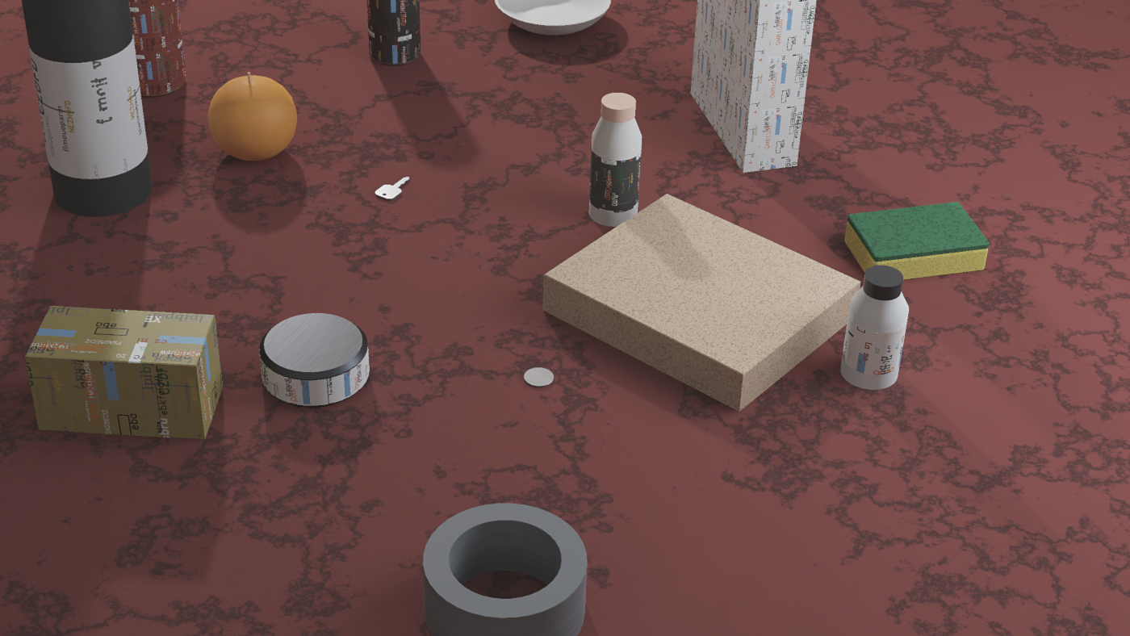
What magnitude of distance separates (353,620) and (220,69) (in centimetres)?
79.6

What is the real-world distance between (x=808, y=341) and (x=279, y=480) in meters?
0.44

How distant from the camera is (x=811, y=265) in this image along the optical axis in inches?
60.56

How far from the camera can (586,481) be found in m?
1.37

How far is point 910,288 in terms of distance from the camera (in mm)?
1580

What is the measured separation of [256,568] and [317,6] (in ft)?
2.84

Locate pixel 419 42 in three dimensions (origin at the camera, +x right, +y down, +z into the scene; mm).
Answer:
(-150, -283, 1880)

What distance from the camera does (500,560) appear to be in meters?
1.28

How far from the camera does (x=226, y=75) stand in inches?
72.92

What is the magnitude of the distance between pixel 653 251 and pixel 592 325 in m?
0.09

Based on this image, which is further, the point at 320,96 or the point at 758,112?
the point at 320,96

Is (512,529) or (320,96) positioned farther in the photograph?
(320,96)

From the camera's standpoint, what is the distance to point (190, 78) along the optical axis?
6.053ft

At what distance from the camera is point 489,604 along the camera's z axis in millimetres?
1195

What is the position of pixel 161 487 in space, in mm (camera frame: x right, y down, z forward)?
(-298, 125, 1350)

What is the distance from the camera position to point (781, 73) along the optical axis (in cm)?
167.1

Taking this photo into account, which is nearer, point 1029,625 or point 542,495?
point 1029,625
